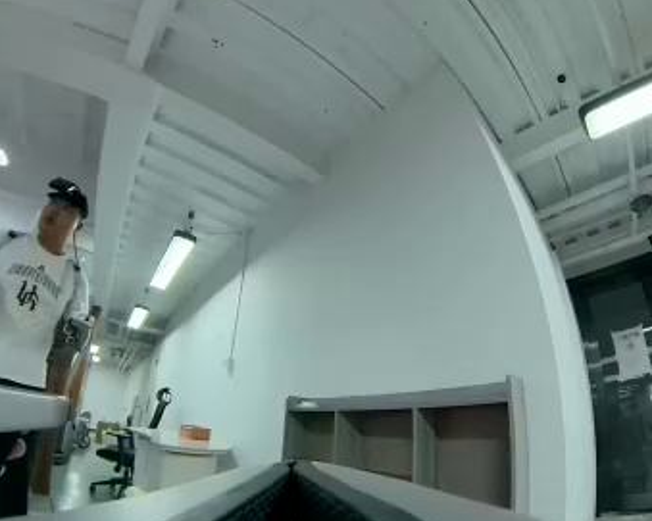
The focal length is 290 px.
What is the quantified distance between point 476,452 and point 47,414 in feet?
2.84

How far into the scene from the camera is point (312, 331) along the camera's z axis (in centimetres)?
136.5

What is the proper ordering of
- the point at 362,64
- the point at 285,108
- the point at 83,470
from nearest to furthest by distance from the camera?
the point at 362,64 → the point at 285,108 → the point at 83,470

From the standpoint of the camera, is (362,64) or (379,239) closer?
(379,239)

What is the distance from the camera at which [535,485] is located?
0.47 meters

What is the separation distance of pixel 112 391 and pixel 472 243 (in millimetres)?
5453

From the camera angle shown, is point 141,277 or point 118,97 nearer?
point 118,97

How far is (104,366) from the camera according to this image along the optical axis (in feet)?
12.68

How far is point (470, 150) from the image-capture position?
42.26 inches

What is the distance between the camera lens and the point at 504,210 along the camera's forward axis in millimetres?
874

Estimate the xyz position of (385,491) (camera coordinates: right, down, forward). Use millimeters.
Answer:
(21, 73, 75)

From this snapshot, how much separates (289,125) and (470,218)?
1.28m

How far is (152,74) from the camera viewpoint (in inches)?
51.63

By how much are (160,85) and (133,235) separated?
1874 mm

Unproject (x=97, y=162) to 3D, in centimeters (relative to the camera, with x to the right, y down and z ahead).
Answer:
(-207.4, -101.1, 223.8)

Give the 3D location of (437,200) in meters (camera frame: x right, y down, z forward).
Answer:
(0.424, -0.234, 1.103)

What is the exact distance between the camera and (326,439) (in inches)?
39.41

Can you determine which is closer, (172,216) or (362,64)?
(362,64)

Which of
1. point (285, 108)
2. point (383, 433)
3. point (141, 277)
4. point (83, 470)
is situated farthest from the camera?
point (141, 277)

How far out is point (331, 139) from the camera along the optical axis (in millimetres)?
1864

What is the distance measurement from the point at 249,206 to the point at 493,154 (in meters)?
1.88

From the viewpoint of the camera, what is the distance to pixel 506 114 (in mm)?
1610

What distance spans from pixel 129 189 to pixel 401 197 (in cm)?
197.7
